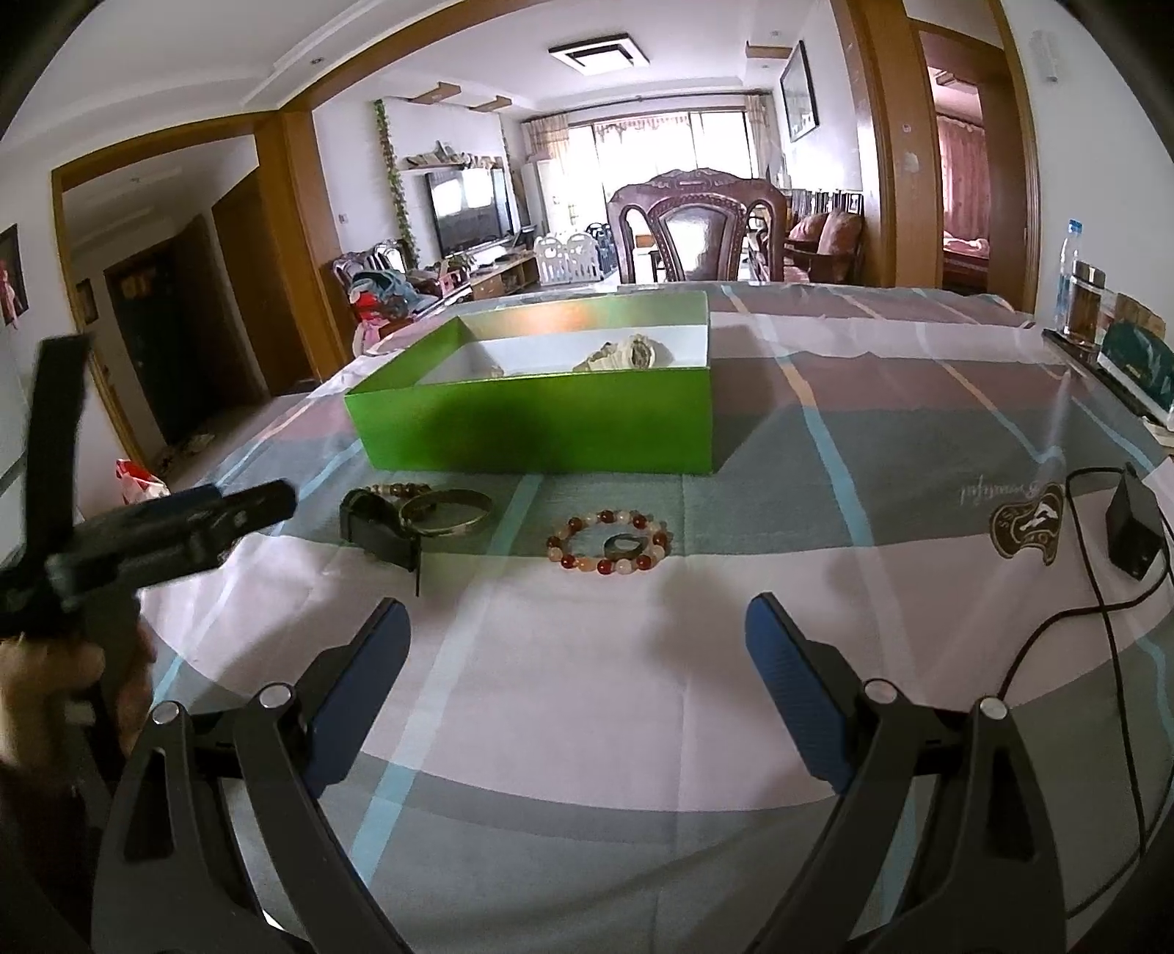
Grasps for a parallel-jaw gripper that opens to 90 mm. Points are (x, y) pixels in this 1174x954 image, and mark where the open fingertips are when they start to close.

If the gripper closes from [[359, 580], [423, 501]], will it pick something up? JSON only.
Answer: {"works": true}

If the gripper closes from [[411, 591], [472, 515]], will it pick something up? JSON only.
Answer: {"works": false, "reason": "slips"}

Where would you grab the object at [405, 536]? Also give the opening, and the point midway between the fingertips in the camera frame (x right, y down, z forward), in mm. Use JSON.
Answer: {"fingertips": [[360, 566], [415, 510]], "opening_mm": 56, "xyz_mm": [-123, 38, 271]}

